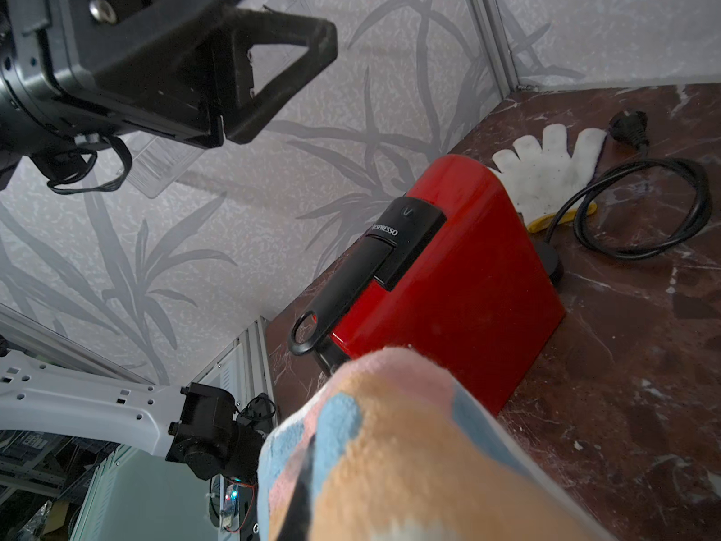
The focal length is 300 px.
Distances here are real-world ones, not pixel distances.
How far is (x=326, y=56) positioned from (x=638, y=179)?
0.42 metres

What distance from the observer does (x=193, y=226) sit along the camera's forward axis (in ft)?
1.91

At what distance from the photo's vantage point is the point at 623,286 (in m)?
0.33

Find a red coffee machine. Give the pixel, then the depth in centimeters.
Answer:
(461, 280), 25.7 centimeters

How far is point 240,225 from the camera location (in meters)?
0.61

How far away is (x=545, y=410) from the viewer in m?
0.30

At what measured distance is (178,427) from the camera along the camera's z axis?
0.34 m

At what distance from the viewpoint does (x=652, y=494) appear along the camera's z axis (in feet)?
0.78

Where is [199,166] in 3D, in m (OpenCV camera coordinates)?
(-0.303, -0.182, 0.543)

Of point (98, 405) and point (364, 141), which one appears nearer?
point (98, 405)

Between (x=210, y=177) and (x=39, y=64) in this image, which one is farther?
(x=210, y=177)

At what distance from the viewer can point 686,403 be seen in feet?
0.84

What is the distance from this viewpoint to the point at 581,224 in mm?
378

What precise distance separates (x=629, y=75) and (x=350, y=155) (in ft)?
1.49

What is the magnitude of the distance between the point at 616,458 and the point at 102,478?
3.281 ft

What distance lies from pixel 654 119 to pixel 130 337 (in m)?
0.96

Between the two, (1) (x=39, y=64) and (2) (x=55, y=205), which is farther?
(2) (x=55, y=205)

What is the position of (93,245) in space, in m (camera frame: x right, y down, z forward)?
(-0.507, -0.044, 0.529)
